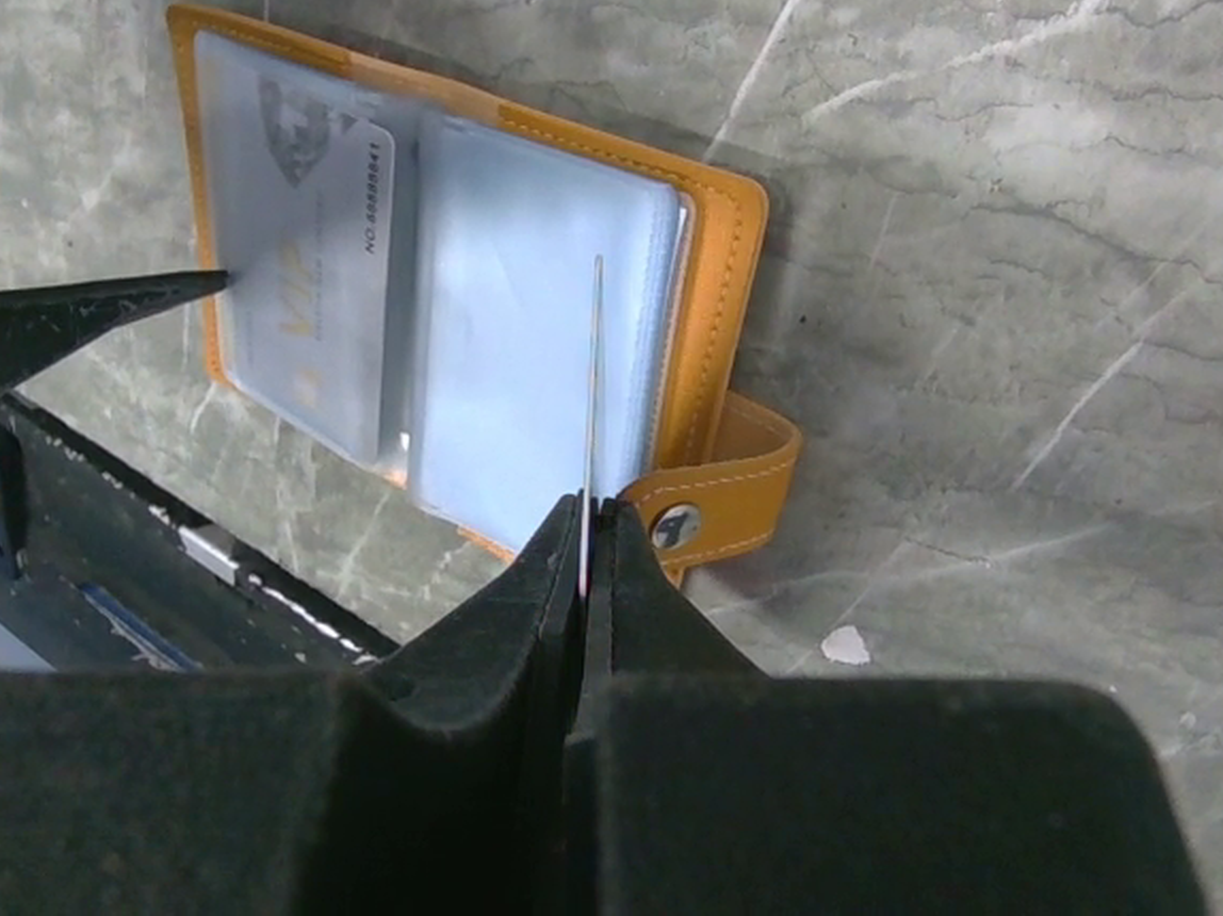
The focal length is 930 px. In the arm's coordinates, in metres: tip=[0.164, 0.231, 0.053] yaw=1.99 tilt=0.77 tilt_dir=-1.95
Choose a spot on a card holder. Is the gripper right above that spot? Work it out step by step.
Card holder: at (518, 192)
Spot straight below the gripper: (699, 450)
Gap right in the image ≈ -0.038 m
Gap up in the image ≈ 0.045 m
Image right, in the arm's axes = (cos(yaw), sin(yaw)) = (cos(1.99), sin(1.99)) = (-0.407, 0.913)
Image up, in the arm's axes = (-sin(yaw), cos(yaw)) = (-0.913, -0.407)
Move = gap right × image right + gap up × image up = -0.038 × (-0.407, 0.913) + 0.045 × (-0.913, -0.407) = (-0.026, -0.053) m
Target = tip + move = (0.164, 0.231) + (-0.026, -0.053) = (0.138, 0.178) m
Length of the move = √((-0.026)² + (-0.053)²) = 0.059 m
Lined up (within 0.02 m)? 0.059 ≥ 0.02, so no
